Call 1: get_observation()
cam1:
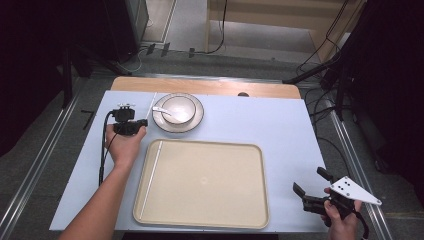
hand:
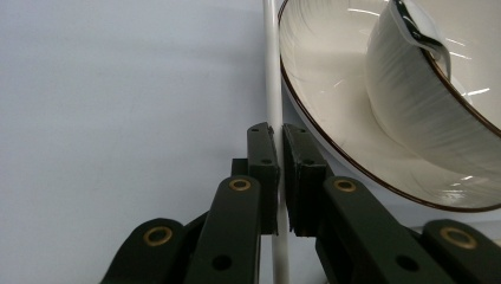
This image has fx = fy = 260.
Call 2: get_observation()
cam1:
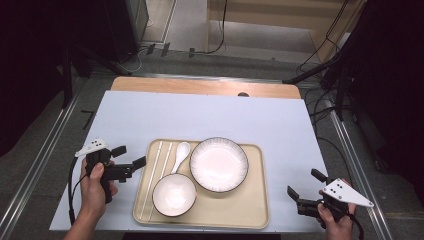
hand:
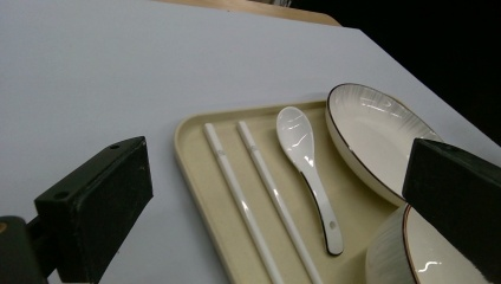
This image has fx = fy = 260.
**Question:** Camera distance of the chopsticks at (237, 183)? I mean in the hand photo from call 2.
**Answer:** 19.6 cm.

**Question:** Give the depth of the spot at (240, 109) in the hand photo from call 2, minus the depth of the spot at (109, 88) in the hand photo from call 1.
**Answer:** 9.7 cm.

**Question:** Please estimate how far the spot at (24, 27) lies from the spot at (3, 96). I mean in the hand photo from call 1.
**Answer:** 4.7 cm.

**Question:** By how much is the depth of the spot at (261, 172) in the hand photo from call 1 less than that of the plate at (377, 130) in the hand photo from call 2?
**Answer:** 26.5 cm.

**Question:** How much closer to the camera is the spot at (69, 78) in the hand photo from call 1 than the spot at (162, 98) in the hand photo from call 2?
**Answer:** 8.9 cm.

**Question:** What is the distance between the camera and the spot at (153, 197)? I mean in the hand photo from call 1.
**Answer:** 12.6 cm.

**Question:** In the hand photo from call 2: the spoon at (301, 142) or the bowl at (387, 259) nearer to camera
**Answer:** The bowl.

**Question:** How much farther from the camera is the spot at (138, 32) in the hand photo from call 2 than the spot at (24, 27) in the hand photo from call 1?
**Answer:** 13.0 cm.

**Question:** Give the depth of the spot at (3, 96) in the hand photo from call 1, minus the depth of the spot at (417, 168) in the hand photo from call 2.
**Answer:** 4.4 cm.

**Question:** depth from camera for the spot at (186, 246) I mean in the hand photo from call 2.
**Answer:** 16.0 cm.

